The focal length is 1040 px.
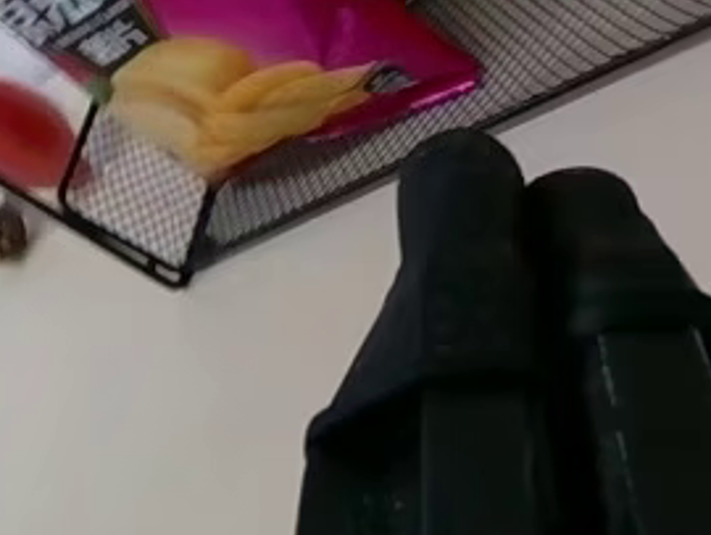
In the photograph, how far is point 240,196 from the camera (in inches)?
17.49

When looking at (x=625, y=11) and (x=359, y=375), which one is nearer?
(x=359, y=375)

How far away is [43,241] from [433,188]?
0.532m

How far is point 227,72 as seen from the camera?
0.348 meters

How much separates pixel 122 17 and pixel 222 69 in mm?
37

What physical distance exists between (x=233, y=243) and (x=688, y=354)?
0.365 metres

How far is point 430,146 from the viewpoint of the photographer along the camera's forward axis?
0.097 m

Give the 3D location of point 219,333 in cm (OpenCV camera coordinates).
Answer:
(-5.1, 2.4, 41.0)

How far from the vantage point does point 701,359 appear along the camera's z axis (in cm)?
6.8

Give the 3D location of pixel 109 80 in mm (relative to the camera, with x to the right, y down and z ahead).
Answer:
(-86, -66, 364)

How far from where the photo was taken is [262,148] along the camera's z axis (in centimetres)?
38.8

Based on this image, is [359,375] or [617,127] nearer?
[359,375]

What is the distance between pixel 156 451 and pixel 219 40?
15.6cm

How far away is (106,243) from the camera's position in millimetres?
421

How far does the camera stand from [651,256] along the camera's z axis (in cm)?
7.9

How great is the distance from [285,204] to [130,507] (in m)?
0.125

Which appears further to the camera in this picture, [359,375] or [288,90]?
[288,90]

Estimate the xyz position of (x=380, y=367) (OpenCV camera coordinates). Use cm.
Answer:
(0.2, 0.6, 7.1)

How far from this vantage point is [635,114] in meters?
0.302

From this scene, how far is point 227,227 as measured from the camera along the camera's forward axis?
0.438 metres
